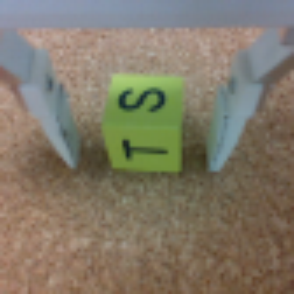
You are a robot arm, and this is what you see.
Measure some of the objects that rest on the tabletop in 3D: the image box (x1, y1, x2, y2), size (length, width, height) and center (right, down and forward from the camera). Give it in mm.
yellow-green letter cube: [102, 74, 182, 172], [35, 33, 34], [-1, -10, 178] mm

